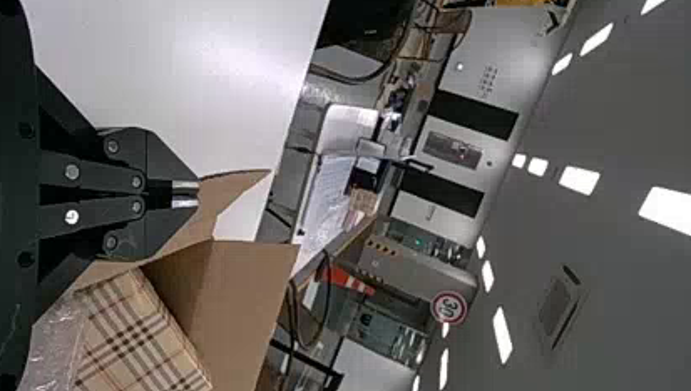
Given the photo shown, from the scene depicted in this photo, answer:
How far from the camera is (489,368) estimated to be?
199.04 inches

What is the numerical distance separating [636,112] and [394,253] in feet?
17.152

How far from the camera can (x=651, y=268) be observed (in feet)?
8.745

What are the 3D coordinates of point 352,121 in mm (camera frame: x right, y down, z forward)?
(23, -252, 1228)

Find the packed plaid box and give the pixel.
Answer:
(134, 341)

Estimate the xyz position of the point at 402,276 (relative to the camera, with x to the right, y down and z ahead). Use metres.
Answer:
(1.278, 1.829, 8.162)

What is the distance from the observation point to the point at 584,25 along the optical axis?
7.565m

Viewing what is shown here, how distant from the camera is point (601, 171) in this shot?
4153mm

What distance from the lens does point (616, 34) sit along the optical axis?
549.0cm

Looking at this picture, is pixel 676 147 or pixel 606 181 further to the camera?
pixel 606 181

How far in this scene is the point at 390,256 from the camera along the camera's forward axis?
816.2 cm

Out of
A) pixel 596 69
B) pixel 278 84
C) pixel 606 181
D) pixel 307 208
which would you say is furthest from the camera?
pixel 596 69

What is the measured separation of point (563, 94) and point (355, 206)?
7.345 metres

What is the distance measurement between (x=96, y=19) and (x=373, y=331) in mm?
11664

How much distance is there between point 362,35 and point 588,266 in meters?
3.630

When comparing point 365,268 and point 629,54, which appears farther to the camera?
point 365,268

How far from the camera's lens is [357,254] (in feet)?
26.544

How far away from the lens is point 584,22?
767.1 cm
